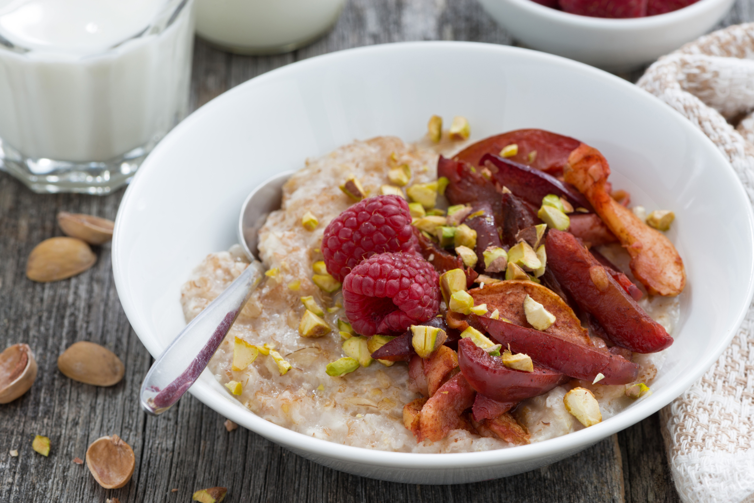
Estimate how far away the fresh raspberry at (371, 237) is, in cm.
57.8
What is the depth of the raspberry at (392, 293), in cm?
56.0
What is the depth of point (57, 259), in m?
0.633
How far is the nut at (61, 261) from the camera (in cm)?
63.7
